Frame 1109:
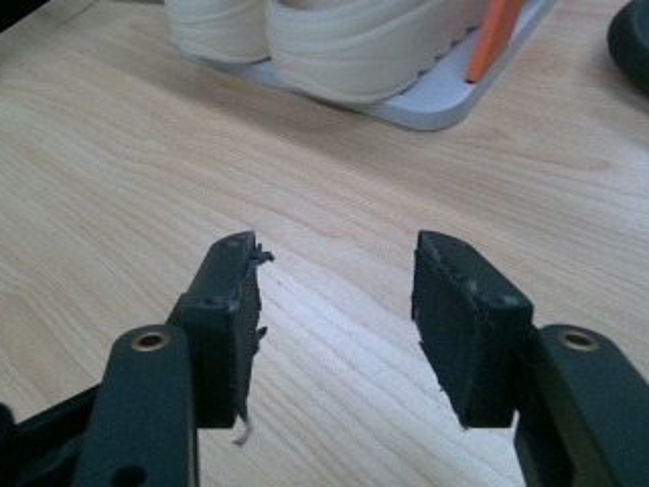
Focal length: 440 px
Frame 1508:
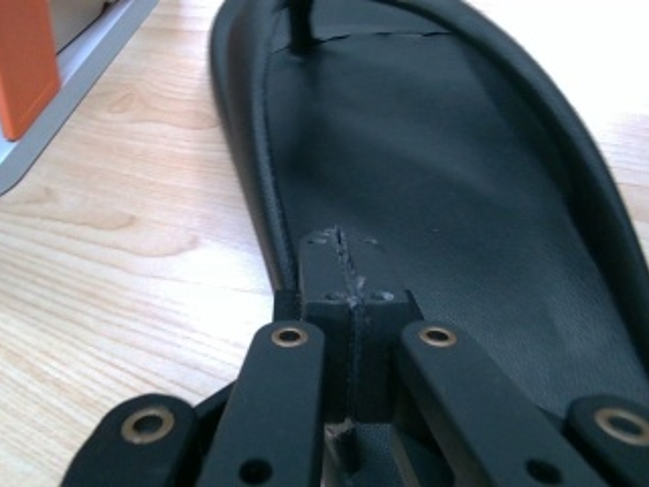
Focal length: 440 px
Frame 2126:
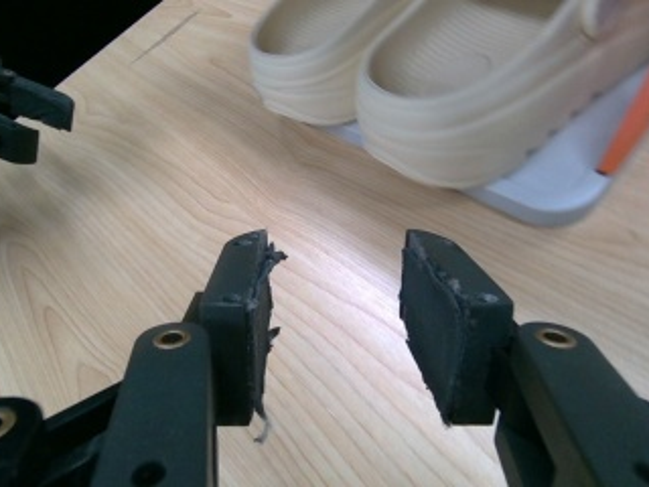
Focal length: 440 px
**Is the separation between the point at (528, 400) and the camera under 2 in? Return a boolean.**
false

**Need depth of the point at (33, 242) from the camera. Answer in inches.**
13 in

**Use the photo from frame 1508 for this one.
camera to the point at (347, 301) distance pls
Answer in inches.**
3 in

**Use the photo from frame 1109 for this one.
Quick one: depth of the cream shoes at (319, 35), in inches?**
8 in

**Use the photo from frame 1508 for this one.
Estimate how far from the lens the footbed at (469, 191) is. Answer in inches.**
7 in

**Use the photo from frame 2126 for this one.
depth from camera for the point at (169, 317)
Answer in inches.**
10 in

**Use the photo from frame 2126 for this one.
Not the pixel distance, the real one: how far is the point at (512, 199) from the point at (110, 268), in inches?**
9 in

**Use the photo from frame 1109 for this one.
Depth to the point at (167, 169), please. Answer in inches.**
10 in

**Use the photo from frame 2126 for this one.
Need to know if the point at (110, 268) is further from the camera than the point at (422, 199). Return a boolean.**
true

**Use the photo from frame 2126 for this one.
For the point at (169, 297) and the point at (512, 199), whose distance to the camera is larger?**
the point at (169, 297)

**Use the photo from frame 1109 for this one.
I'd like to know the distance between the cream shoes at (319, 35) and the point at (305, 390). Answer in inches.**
6 in

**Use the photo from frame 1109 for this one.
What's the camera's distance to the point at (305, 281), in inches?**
8 in

